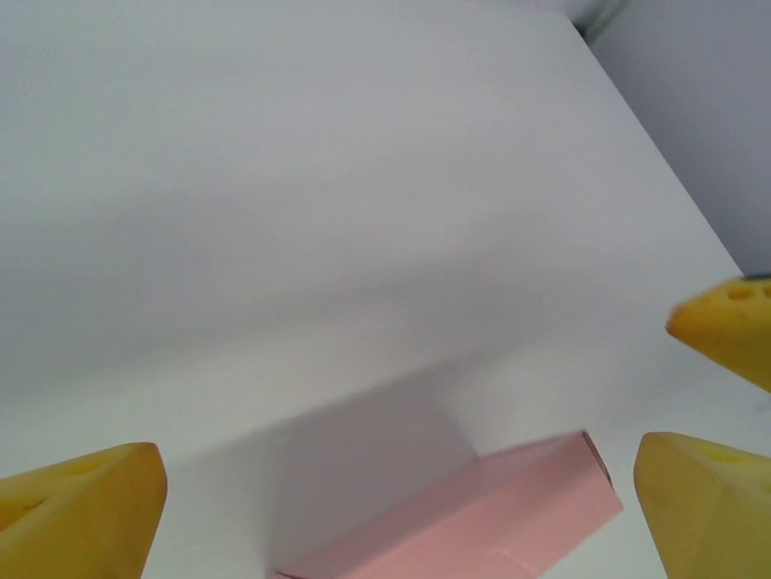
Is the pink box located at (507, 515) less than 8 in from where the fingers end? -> yep
